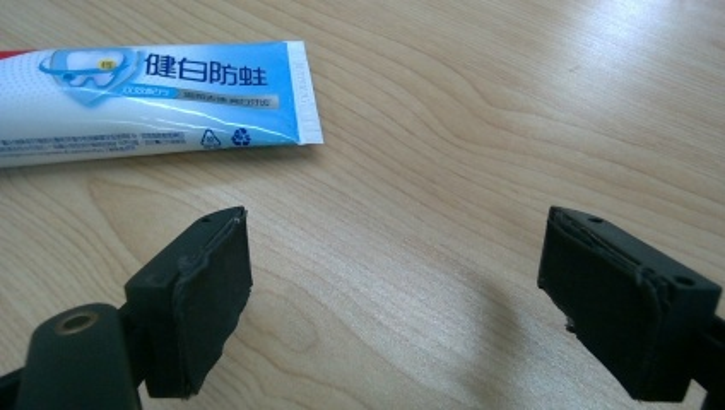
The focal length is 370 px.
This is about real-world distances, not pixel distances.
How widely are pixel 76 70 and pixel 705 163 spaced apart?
0.770ft

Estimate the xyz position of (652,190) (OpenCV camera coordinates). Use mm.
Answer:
(109, -5, 139)

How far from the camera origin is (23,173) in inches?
5.36

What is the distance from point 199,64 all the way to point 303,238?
0.259 ft

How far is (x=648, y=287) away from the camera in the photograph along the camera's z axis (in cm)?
6.2

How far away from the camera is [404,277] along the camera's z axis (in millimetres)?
120

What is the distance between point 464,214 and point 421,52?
88mm

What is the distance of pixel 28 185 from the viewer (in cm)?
13.3

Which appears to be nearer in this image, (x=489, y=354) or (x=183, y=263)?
(x=183, y=263)

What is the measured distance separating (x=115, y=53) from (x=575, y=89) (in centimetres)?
18.7

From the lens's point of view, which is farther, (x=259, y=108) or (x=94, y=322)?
(x=259, y=108)

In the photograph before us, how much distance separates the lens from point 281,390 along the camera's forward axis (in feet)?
0.336

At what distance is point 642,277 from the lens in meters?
0.063

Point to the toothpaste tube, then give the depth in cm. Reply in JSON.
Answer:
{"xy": [156, 94], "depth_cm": 12.7}

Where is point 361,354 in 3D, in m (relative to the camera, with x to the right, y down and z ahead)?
(0.000, 0.044, 0.108)

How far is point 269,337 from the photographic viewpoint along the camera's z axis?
109 mm

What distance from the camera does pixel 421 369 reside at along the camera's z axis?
106 millimetres

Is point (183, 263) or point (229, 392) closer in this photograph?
point (183, 263)
